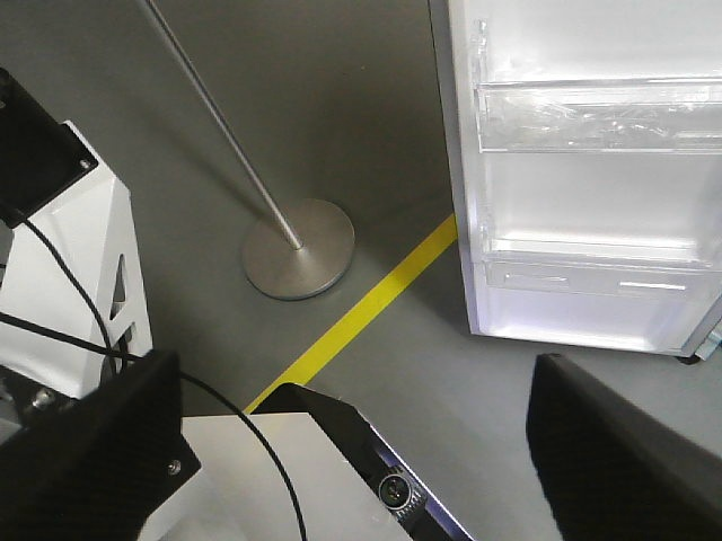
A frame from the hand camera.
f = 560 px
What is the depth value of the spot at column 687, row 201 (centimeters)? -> 60.8 centimeters.
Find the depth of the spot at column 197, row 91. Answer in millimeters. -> 931 millimeters.
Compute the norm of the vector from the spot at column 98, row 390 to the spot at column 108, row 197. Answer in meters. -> 0.462 meters.
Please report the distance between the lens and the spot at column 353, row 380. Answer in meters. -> 1.133 meters.
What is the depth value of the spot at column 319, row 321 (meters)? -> 1.223 meters.
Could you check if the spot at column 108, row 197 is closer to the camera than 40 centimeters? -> No.
